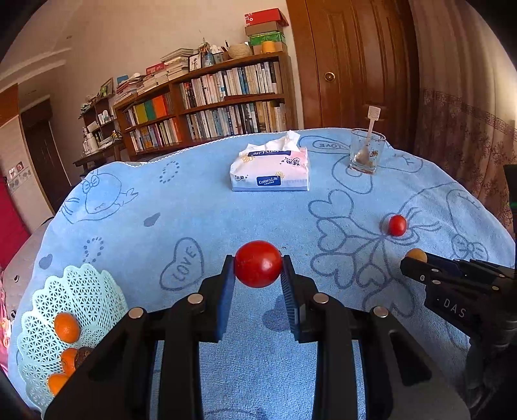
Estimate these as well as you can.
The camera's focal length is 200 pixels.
7 centimeters wide hole, the tissue pack pass or not
Format: JSON -> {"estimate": false}
Now find how far the tissue pack near (277, 165) is from the white lattice basket near (101, 301). In centimetres, please. Format: JSON -> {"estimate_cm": 31.0}
From the camera's point of view, is the red tomato near (257, 264) or the tissue pack farther away? Format: JSON -> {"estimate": "tissue pack"}
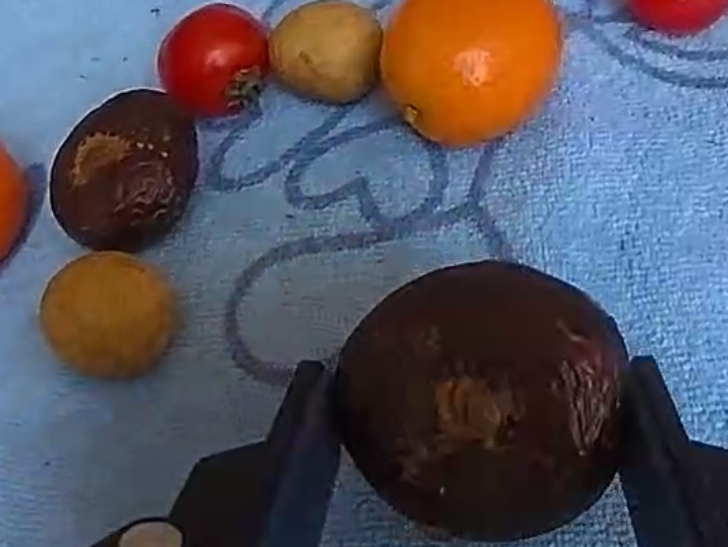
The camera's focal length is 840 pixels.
2 centimeters wide hole, the wrinkled dark-brown fruit near (480, 385) pass or not
Format: JSON -> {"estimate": false}
Now find how far the round brown fruit near (329, 40) is from the wrinkled dark-brown fruit near (480, 385). In centimetres, please. Format: JSON -> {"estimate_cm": 10.9}
From the camera's point of view, is the wrinkled dark-brown fruit near (480, 385) or the round brown fruit near (329, 40) farther away? Format: JSON -> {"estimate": "round brown fruit"}
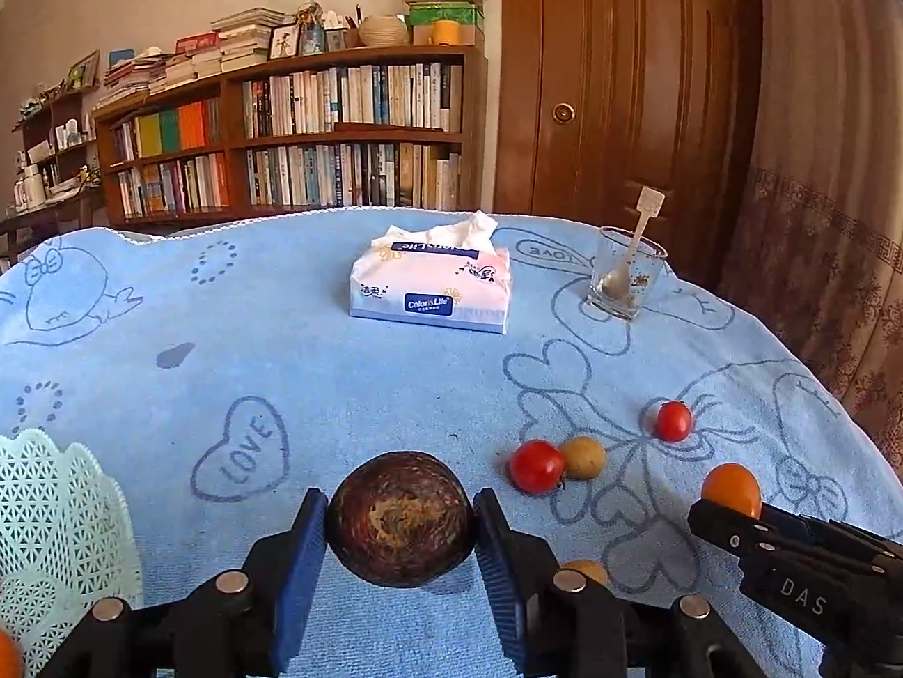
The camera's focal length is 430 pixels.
2.9 centimeters wide hole, the dark fruit near (399, 517) pass or not
Format: JSON -> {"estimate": false}
Now find how far the tissue pack near (442, 275) is from the red tomato near (535, 467). In centimetres, please. Format: JSON -> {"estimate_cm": 17.3}
From the camera's point of view, is the tissue pack or the dark fruit near (399, 517) farther away? Format: JSON -> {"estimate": "tissue pack"}
